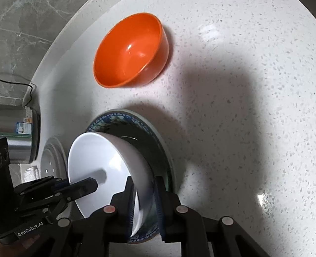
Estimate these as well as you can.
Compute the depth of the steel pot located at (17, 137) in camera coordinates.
333 mm
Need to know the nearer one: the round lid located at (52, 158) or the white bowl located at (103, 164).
The white bowl
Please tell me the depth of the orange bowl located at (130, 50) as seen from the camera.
193 mm
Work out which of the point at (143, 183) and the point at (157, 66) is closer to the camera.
The point at (143, 183)
